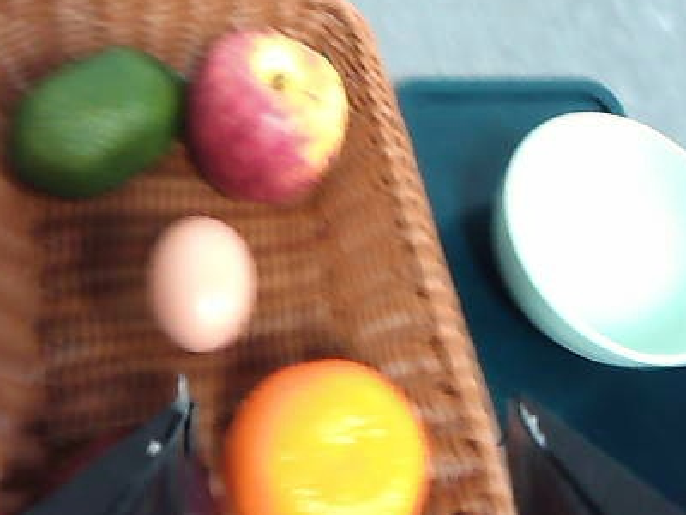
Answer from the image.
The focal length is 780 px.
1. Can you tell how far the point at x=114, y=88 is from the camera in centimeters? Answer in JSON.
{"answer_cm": 32.6}
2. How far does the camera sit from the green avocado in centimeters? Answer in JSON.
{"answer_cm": 32.1}
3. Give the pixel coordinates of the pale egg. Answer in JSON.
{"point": [199, 282]}
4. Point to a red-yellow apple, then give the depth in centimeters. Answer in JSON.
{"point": [268, 112], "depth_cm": 32.9}
